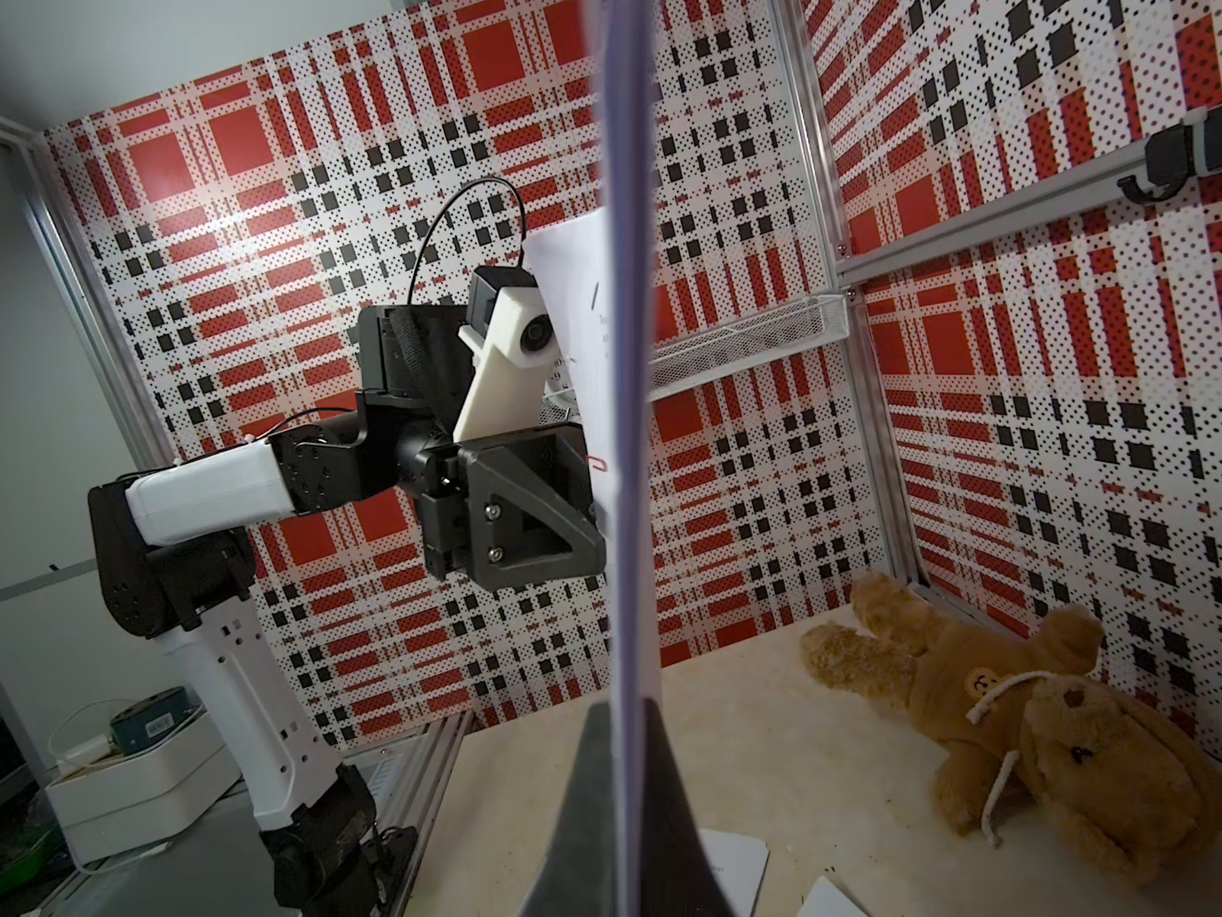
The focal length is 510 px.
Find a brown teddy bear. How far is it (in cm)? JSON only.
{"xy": [998, 695], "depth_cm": 44.5}
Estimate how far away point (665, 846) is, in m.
0.063
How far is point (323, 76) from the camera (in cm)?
69.2
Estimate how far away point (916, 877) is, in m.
0.410
